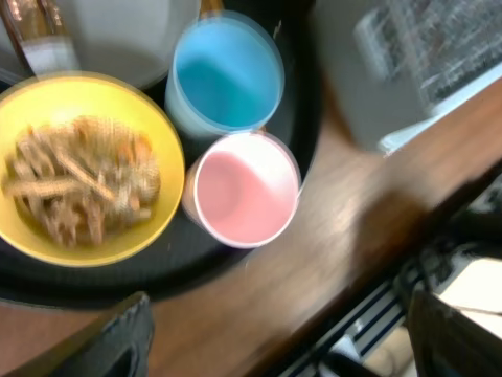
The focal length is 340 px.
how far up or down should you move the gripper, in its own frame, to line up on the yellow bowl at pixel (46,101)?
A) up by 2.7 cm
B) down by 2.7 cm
A
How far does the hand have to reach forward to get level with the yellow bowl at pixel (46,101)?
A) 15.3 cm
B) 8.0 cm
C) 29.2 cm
A
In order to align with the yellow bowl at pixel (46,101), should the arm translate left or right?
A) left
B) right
A
